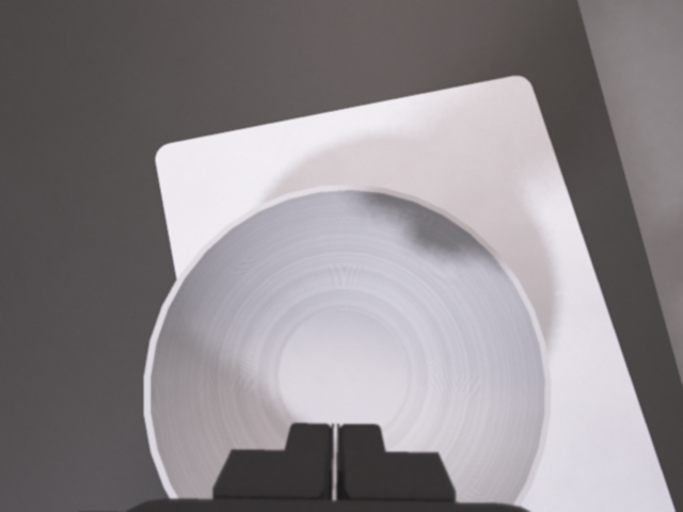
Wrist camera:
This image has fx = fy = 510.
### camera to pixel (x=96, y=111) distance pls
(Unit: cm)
35.1 centimeters

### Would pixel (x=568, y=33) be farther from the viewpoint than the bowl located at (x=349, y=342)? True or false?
true

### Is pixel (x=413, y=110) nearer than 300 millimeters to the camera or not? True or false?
false

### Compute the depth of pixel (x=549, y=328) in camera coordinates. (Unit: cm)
33.6 centimeters

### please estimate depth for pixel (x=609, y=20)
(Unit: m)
1.362 meters

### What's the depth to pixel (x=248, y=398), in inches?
12.0 inches

